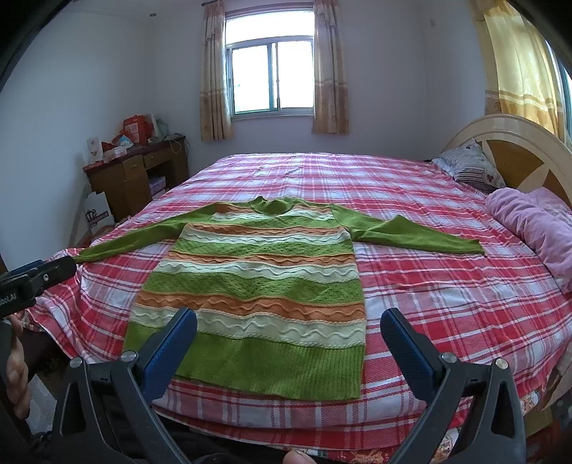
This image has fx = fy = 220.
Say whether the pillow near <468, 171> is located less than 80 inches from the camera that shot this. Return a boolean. true
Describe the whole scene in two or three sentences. A striped green, orange and white knitted sweater is spread out on a bed with a red and white checked cover. Behind the bed is a window with curtains drawn to its sides, and a dark wooden cabinet with items on top stands to the left. Black gripper parts are visible along the lower edge of the view.
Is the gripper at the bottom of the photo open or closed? The gripper is open.
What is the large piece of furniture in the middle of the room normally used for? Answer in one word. Sleeping
